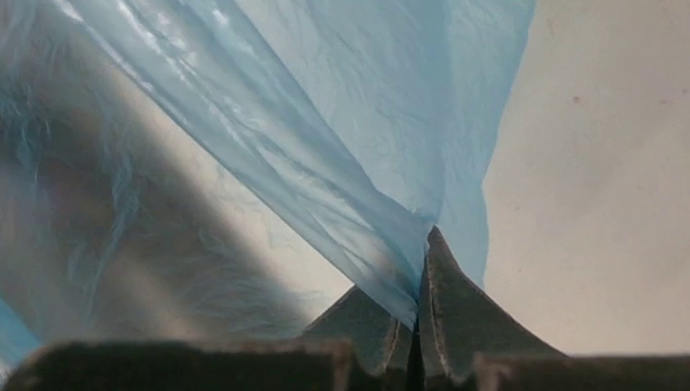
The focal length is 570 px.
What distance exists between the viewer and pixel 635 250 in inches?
13.88

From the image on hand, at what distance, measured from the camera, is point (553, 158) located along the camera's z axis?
38.2 centimetres

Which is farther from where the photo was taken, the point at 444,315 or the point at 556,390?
the point at 444,315

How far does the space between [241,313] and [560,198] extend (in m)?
0.26

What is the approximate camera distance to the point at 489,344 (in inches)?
2.93

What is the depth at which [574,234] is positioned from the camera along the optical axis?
369 mm

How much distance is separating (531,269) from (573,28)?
0.580ft

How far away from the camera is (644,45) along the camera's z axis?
1.209 ft

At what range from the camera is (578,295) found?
1.189 ft

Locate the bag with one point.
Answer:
(294, 92)

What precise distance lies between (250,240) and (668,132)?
1.048ft

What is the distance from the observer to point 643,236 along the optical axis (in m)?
0.35

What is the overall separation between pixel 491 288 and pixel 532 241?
0.142ft

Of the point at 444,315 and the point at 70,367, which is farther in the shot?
the point at 444,315

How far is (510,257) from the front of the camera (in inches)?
15.11

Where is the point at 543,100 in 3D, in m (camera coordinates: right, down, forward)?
(0.142, -0.068, 0.390)

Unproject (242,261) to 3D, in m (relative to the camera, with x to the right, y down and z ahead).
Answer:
(-0.078, 0.051, 0.464)

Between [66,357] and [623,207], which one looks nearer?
[66,357]
